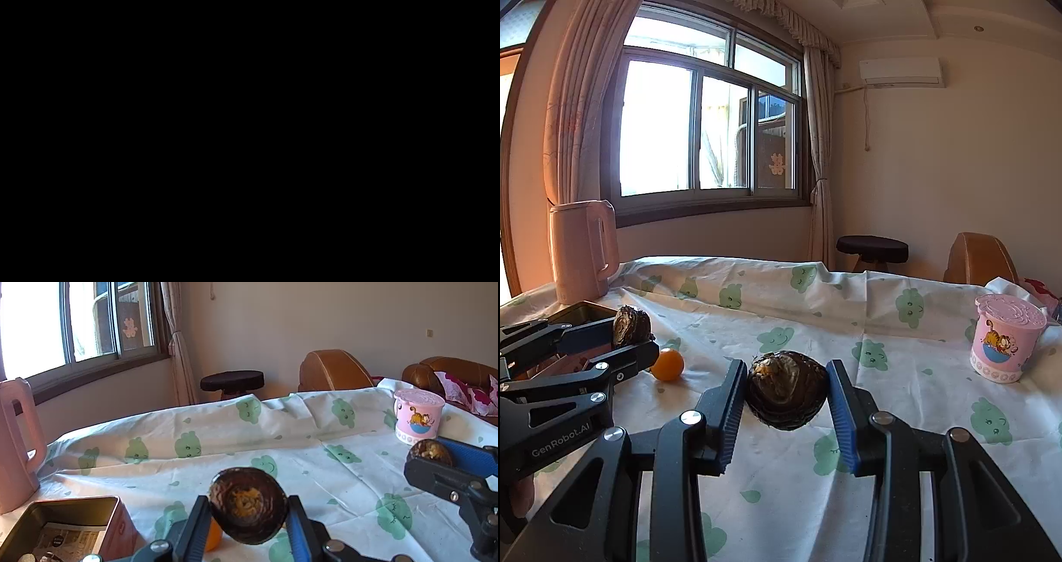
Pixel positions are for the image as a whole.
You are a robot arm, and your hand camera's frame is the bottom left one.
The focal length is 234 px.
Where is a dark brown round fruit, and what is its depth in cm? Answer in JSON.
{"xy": [247, 517], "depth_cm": 10.4}
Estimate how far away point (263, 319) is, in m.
2.202
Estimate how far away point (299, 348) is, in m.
2.275
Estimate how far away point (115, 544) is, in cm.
17.0
